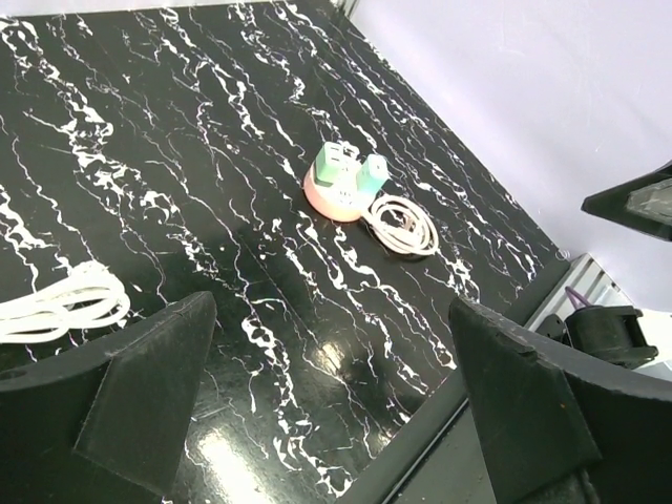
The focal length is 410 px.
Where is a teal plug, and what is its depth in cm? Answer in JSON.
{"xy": [374, 173], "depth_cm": 54.6}
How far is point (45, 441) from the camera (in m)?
0.064
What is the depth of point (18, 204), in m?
0.414
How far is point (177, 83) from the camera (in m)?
0.580
